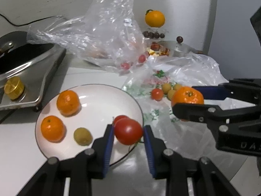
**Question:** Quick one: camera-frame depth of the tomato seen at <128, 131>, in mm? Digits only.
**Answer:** 113

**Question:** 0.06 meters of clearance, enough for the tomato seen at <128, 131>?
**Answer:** yep

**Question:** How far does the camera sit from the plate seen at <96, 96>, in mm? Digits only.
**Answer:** 245

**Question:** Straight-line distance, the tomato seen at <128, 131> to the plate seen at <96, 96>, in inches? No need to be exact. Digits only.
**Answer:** 6

